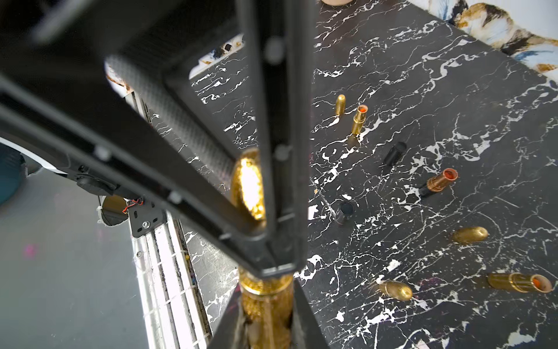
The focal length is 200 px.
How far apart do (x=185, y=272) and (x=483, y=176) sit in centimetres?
51.2

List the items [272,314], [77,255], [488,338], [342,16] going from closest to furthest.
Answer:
1. [272,314]
2. [488,338]
3. [77,255]
4. [342,16]

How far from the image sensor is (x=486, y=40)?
415mm

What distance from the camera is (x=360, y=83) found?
1.379 ft

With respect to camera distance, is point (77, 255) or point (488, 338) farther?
point (77, 255)

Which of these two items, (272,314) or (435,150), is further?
(435,150)

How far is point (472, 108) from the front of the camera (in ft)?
1.148

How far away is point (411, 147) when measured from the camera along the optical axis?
34.6 centimetres

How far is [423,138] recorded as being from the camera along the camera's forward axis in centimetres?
34.8

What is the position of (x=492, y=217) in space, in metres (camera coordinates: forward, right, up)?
(0.285, 0.325, -0.055)

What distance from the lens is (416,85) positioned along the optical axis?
1.280 ft

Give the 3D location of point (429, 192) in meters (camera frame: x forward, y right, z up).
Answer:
(0.310, 0.253, -0.024)

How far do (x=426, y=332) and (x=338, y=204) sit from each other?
18.8cm

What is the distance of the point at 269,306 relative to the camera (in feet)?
0.220

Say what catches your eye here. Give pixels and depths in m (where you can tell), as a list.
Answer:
- bullet-shaped loose caps [469, 235]: 0.261 m
- cap [248, 184]

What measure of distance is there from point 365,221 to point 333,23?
480 millimetres

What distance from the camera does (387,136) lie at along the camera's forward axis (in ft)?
1.191

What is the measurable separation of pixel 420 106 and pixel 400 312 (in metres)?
0.334
